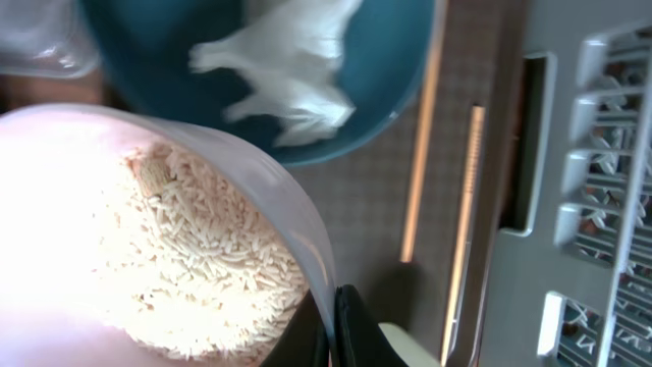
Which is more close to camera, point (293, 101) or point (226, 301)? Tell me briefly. Point (226, 301) is closest.
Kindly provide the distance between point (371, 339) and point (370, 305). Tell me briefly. Roughly 23.2 centimeters.
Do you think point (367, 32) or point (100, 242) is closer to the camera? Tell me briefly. Point (100, 242) sits closer.
